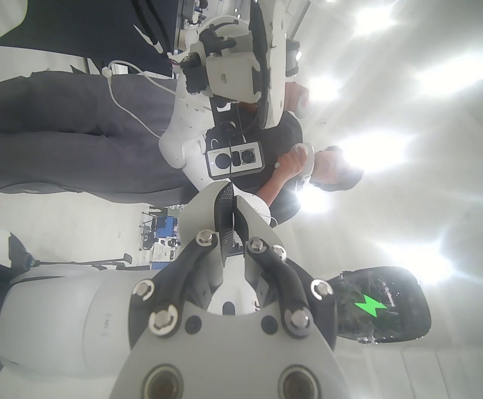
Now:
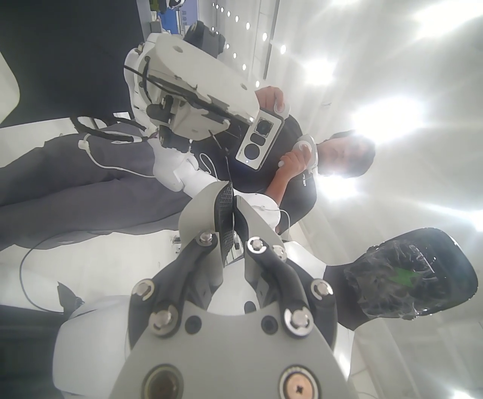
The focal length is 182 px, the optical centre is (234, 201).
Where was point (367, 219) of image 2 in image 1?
[328, 237]
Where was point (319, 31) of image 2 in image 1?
[337, 50]
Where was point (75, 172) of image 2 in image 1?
[60, 116]
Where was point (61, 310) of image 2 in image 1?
[8, 264]
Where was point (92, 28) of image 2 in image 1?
out of view
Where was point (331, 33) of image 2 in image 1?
[348, 57]
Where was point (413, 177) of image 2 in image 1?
[377, 211]
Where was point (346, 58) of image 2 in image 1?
[353, 85]
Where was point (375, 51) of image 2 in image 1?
[381, 87]
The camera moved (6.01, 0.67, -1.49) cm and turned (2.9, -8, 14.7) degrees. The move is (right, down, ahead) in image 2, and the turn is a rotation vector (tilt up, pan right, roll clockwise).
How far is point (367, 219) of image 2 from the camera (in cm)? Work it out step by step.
Match in image 1: (328, 237)
Lens distortion: small
Corrected for the turn = (328, 237) rotated by (-2.9, 8, -14.7) degrees = (372, 219)
Parallax in x = 372 - 367 = 5 px, too small to triangulate
Depth ≈ 415.5 cm
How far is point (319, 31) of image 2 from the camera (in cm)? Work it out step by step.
Match in image 1: (337, 50)
Lens distortion: too large to triangulate
Depth ≈ 405.6 cm
